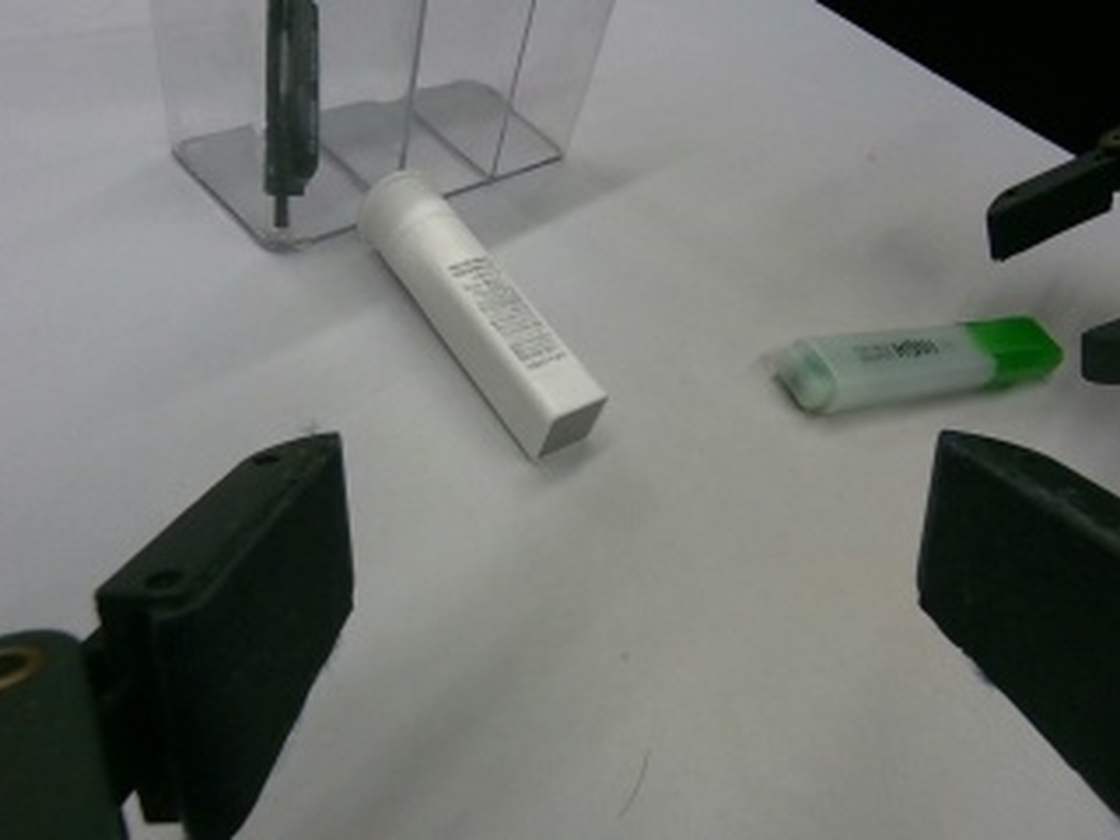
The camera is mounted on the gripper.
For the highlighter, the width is 2.4 cm.
